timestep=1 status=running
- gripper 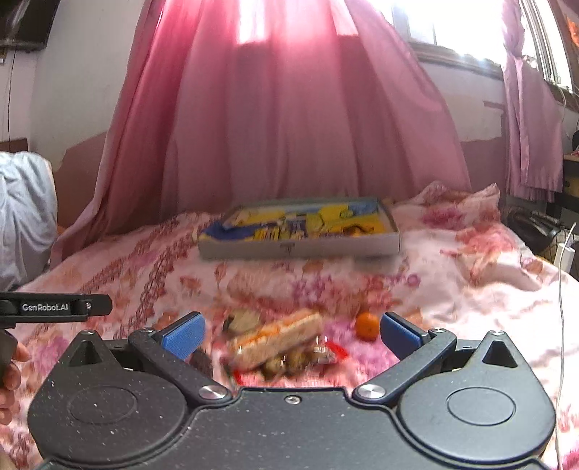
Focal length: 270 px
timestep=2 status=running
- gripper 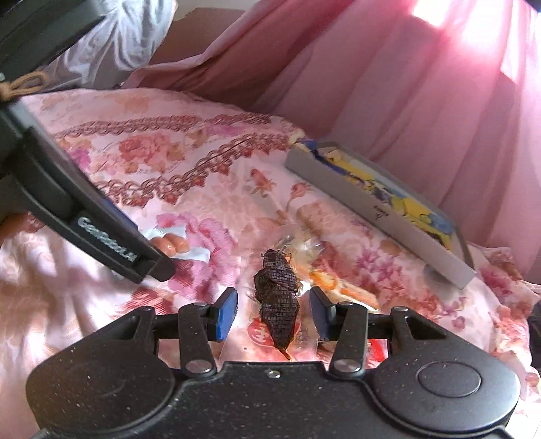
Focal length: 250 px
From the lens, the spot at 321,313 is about 4 in away.
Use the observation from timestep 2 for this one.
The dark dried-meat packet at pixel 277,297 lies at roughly 5 in from the camera.
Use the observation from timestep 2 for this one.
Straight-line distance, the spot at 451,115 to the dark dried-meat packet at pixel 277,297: 26 in.
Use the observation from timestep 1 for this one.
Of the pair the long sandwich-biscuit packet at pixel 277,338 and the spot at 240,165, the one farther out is the spot at 240,165.
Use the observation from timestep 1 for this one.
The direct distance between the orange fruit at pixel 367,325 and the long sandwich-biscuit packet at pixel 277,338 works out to 5 in.
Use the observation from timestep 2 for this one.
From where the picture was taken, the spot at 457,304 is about 12 in away.
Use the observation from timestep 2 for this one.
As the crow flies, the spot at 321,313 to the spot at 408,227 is 11 in.
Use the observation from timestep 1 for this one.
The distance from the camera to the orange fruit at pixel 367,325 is 13 in.
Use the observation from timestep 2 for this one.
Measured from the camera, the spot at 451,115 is 19 in away.
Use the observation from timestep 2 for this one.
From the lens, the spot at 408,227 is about 13 in away.
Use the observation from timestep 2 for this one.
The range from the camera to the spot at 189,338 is 3 in.
